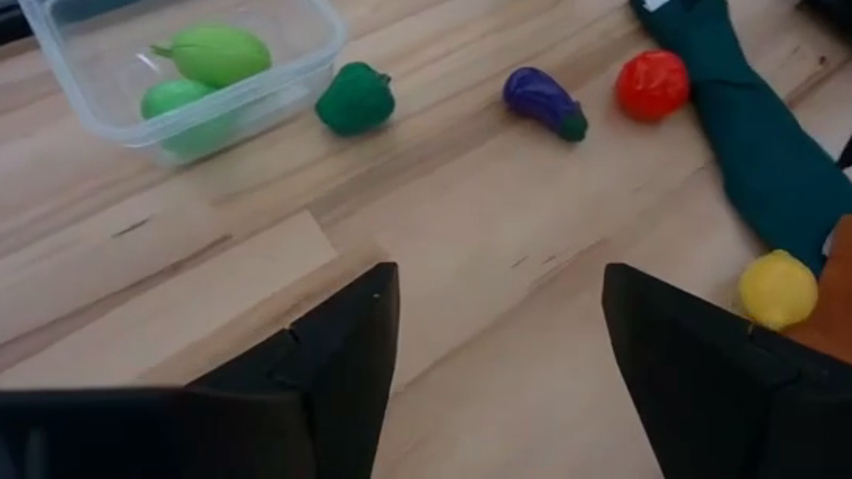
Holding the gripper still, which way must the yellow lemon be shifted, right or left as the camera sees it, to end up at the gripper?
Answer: Left
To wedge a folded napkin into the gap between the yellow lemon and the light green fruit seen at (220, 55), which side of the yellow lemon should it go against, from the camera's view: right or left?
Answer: Left
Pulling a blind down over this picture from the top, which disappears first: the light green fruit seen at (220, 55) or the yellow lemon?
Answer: The light green fruit
